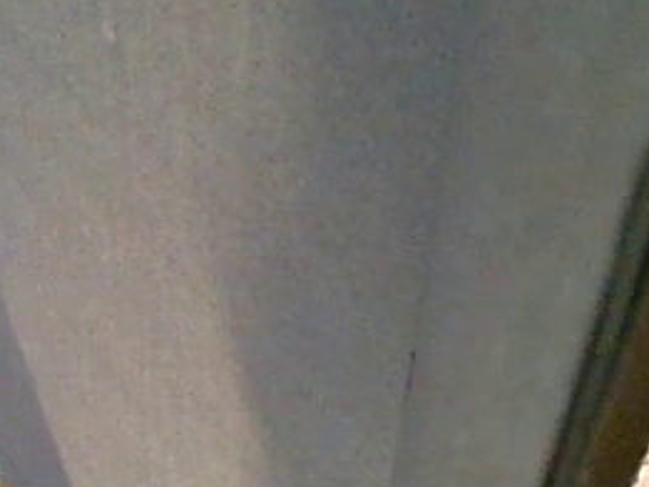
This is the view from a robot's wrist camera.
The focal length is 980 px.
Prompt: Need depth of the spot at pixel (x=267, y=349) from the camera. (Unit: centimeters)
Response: It's about 19.6 centimeters away.

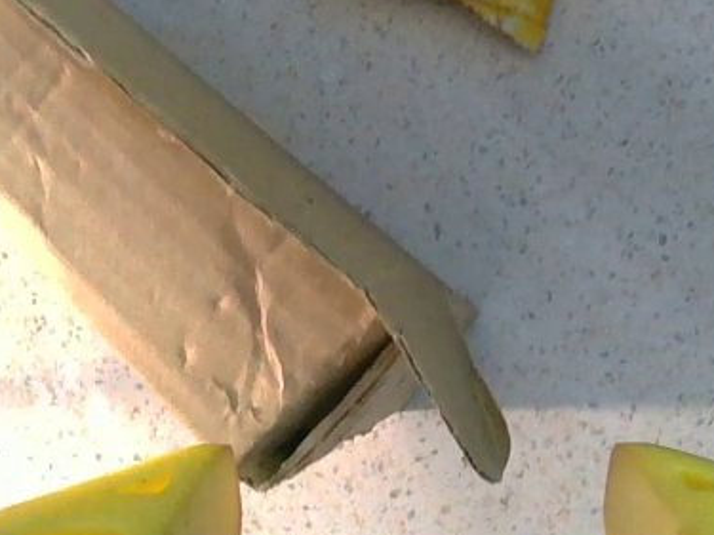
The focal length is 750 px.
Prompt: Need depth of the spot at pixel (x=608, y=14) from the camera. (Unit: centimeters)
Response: It's about 32.2 centimeters away.

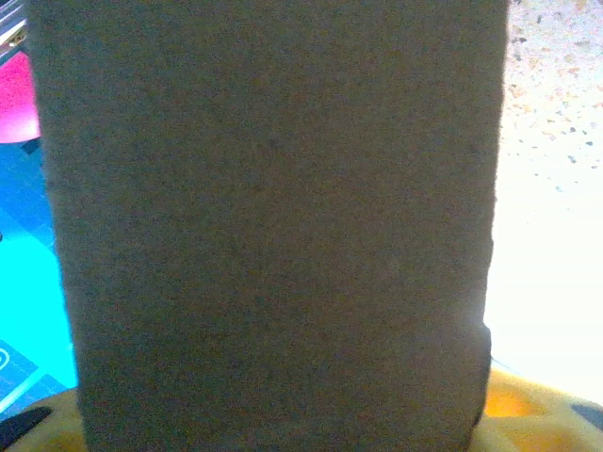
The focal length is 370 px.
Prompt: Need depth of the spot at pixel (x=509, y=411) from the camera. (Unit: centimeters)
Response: It's about 6.2 centimeters away.

